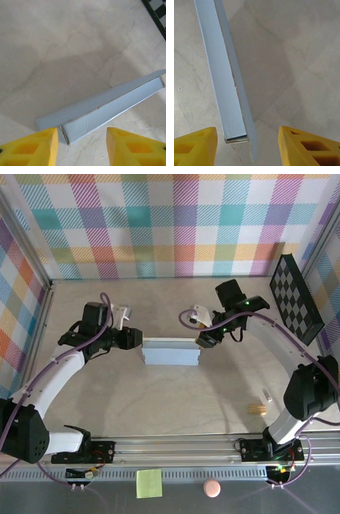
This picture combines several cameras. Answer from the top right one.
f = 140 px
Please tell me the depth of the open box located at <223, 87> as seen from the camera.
14.1 cm
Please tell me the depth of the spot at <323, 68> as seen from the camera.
30.0 cm
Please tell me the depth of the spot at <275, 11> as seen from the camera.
31.7 cm
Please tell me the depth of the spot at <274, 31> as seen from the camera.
30.7 cm
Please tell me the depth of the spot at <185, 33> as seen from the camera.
28.7 cm
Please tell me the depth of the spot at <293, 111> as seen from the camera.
27.6 cm
